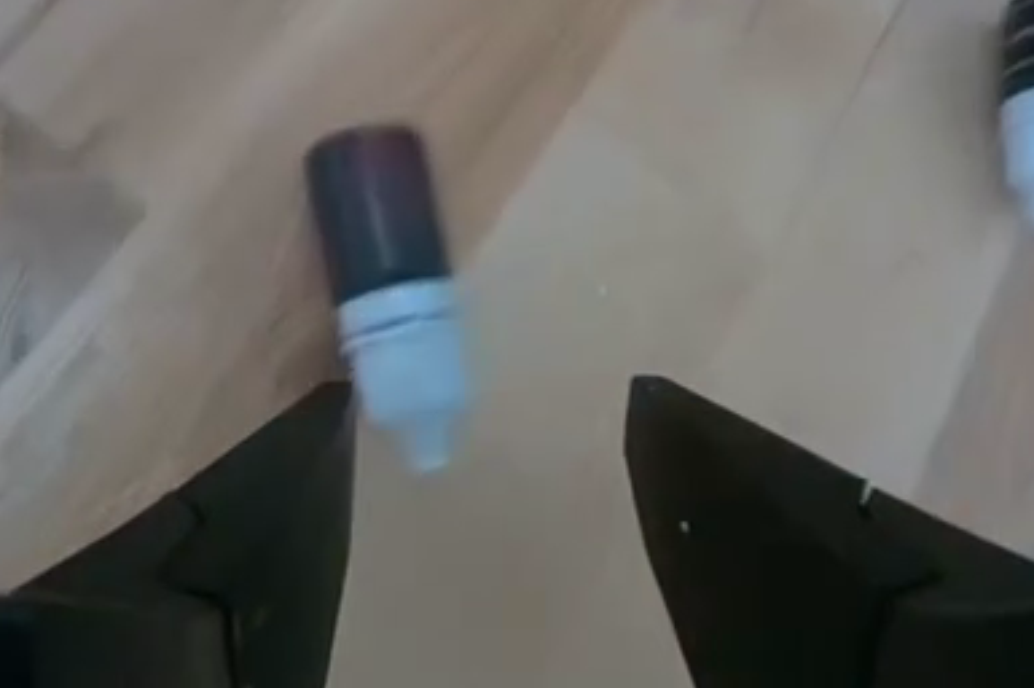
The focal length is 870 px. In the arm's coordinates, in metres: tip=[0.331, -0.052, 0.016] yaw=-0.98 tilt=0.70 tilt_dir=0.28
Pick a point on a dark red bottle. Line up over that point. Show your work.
Dark red bottle: at (380, 253)
Where the gripper would land: (458, 431)
Offset right in the picture ≈ -0.013 m
Offset up in the picture ≈ 0.023 m
Picture right, in the arm's axes = (cos(yaw), sin(yaw)) = (cos(-0.98), sin(-0.98)) = (0.557, -0.830)
Picture up, in the arm's axes = (-sin(yaw), cos(yaw)) = (0.830, 0.557)
Move = offset right × picture right + offset up × picture up = -0.013 × (0.557, -0.830) + 0.023 × (0.830, 0.557) = (0.012, 0.024) m
New position = tip + move = (0.331, -0.052) + (0.012, 0.024) = (0.343, -0.028) m
Length of the move = √(0.012² + 0.024²) = 0.027 m
Lined up already (within 0.02 m)? 0.027 ≥ 0.02, so no
